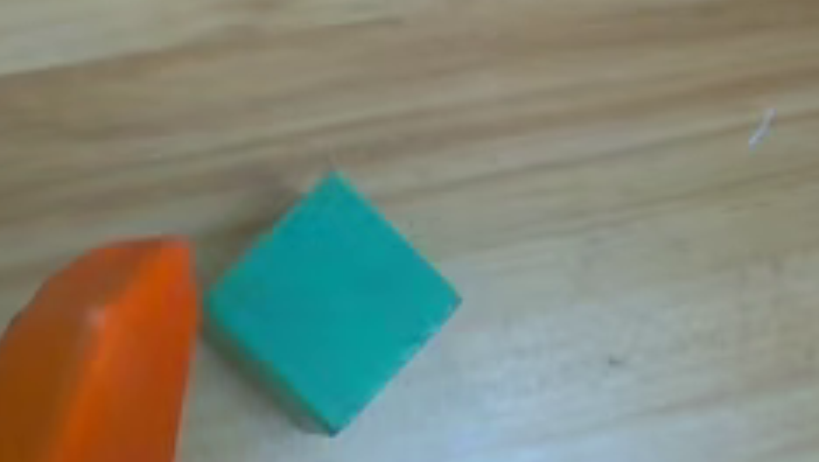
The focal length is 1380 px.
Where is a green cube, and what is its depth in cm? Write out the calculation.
Location: (327, 299)
Opposite edges: (256, 376), (400, 233)
Size in pixels = sqrt((400 - 256)^2 + (376 - 233)^2) = 203 px
Real size ≈ 4.2 cm
Distance = focal length * real size / size in pixels = 1380 * 4.2 / 203 = 28.6 cm
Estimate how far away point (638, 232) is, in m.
0.353
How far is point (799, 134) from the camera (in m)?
0.370
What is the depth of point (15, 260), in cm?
31.1
